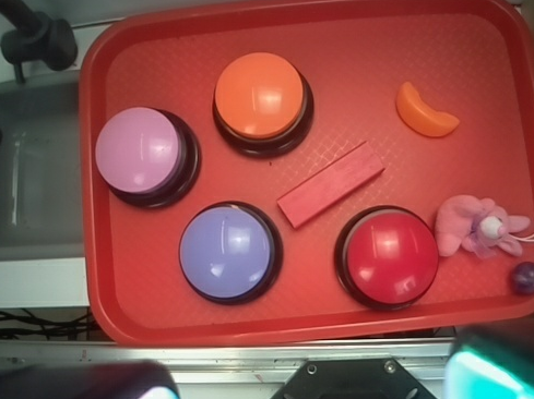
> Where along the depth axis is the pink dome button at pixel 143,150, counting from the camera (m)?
0.276m.
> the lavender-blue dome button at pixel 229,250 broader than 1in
Yes.
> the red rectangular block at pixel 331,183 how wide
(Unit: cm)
3.0cm.
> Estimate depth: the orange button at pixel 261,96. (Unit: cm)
27.7cm.
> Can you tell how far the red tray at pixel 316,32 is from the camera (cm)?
32.4cm.
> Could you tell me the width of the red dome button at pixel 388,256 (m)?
0.079m.
